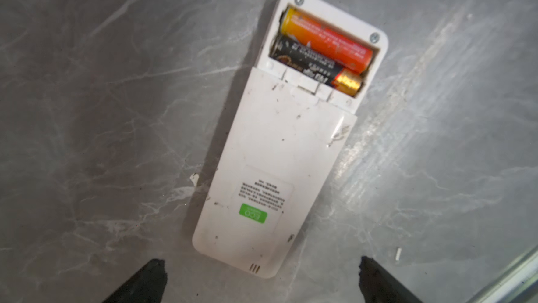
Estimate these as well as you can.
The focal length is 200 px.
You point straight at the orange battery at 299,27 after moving 0.018 m right and 0.094 m up.
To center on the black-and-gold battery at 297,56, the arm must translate right.
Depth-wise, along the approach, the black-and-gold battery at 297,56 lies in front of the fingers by 0.042 m.
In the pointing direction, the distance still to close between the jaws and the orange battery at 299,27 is 0.044 m.
